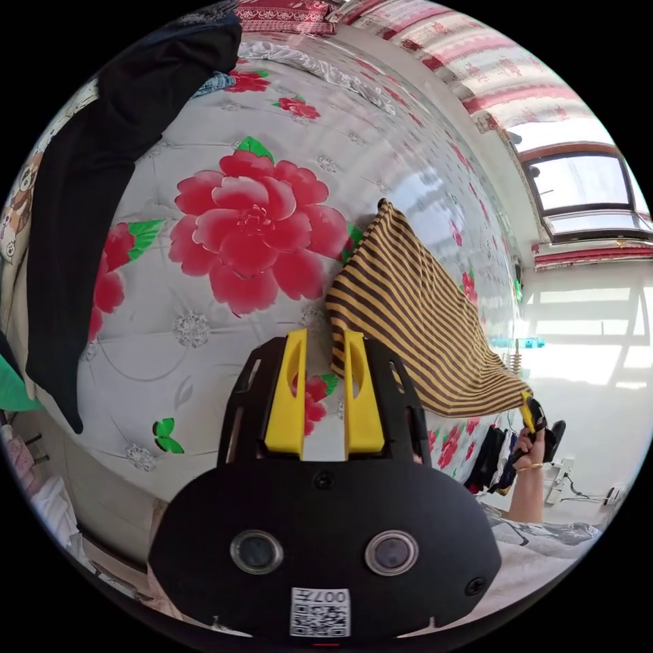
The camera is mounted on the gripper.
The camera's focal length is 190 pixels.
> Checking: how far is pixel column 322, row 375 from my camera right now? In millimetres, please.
The depth is 200 mm.
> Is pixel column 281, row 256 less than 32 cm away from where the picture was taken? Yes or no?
yes
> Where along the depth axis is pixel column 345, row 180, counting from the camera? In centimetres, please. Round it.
Estimated at 22 cm.
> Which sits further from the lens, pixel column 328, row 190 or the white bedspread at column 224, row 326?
Pixel column 328, row 190 sits farther back.
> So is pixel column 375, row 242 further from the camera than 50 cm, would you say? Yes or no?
no
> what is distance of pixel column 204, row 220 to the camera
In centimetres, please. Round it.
I'd estimate 14 cm.
